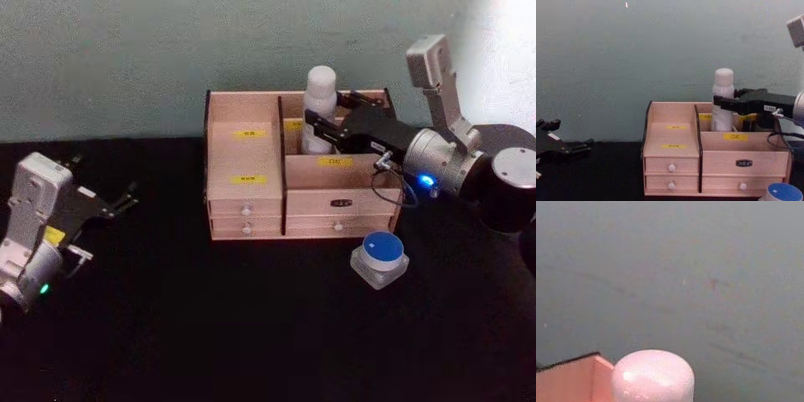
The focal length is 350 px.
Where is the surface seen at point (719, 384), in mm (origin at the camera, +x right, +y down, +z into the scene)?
(49, 83, 350)

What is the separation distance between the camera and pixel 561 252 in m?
0.467

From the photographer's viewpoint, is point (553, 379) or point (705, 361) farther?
point (705, 361)

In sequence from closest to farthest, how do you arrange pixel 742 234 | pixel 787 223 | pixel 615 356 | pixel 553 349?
pixel 787 223 < pixel 742 234 < pixel 615 356 < pixel 553 349

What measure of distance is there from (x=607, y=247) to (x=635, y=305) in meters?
0.075

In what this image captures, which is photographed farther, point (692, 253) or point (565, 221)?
point (565, 221)

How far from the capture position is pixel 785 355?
11.92 inches

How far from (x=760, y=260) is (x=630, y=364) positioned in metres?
0.200

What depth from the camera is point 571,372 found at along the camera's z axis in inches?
12.53

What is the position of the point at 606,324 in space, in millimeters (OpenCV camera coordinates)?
(-80, 29, 439)

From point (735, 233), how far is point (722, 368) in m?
0.126

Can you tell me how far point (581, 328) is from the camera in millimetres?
473

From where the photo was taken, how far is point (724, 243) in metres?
0.320

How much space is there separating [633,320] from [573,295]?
0.112 meters

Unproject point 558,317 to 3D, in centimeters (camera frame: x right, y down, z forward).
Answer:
(-16.2, 2.4, 50.2)

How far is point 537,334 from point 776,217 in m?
0.408

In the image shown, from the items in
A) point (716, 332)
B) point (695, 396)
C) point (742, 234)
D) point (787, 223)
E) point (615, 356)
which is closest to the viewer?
point (787, 223)

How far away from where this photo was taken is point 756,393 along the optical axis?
1.070 feet

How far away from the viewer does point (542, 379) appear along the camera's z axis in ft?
0.971

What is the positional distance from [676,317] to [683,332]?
0.017 metres

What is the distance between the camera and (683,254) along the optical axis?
0.348 meters

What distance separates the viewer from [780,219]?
28.7cm
